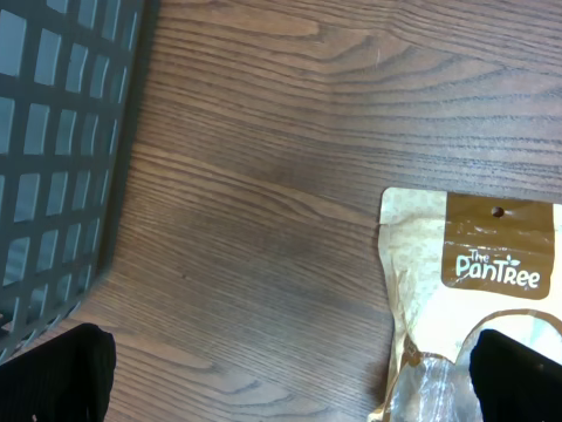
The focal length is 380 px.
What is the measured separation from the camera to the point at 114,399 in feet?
1.15

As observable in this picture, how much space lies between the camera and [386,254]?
0.27 m

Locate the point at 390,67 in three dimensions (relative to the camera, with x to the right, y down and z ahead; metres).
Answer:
(0.078, -0.103, 0.270)

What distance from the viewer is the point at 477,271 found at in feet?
0.80

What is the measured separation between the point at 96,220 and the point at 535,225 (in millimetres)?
303

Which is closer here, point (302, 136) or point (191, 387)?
point (302, 136)

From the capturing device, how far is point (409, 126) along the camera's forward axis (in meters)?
0.27

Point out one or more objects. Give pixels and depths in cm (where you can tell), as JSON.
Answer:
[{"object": "dark mesh basket", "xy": [18, 176]}, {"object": "tan snack pouch", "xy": [498, 270], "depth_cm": 24.3}]

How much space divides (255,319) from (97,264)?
13.6cm

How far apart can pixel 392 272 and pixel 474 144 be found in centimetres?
10.6

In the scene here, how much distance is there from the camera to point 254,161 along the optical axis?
0.979 ft

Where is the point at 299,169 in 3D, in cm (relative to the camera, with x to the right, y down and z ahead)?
(1.4, -3.2, 29.1)

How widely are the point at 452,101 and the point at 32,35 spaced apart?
251 millimetres

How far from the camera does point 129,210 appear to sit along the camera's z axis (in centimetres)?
32.6

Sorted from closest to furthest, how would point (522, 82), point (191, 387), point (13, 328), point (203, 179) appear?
1. point (13, 328)
2. point (522, 82)
3. point (203, 179)
4. point (191, 387)

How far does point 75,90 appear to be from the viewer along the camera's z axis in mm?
217

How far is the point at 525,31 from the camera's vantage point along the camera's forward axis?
0.25 metres

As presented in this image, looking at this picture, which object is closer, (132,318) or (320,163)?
(320,163)
